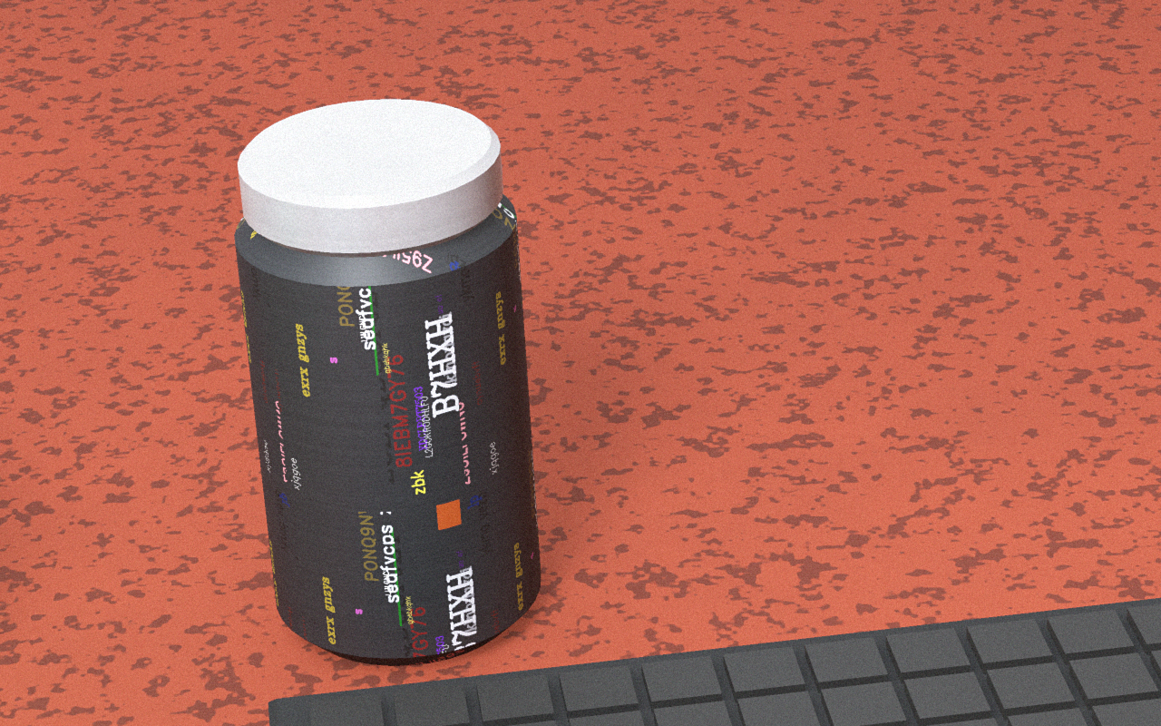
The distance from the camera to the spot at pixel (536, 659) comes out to 74.1 centimetres.
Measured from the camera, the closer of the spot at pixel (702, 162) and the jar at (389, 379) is the jar at (389, 379).
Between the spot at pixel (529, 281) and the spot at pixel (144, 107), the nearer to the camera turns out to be the spot at pixel (529, 281).
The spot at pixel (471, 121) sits 71.9 centimetres from the camera.
